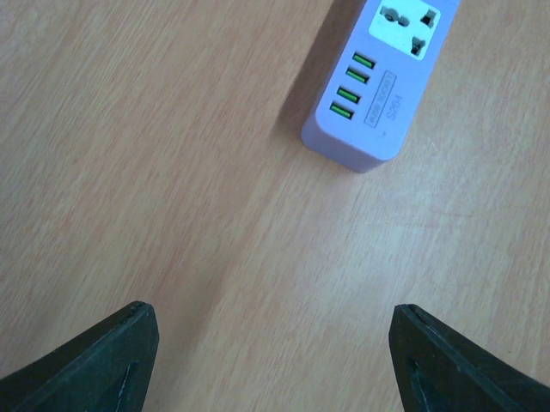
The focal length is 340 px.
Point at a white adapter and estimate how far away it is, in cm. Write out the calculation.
Location: (357, 124)
Endpoints: (341, 52), (422, 93)
Span in pixels = sqrt((422 - 341)^2 + (93 - 52)^2) = 91 px
True span ≈ 4.8 cm
Distance = focal length * true span / span in pixels = 340 * 4.8 / 91 = 17.9 cm
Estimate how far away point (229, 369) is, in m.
0.180
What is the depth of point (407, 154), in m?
0.208
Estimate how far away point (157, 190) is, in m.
0.185
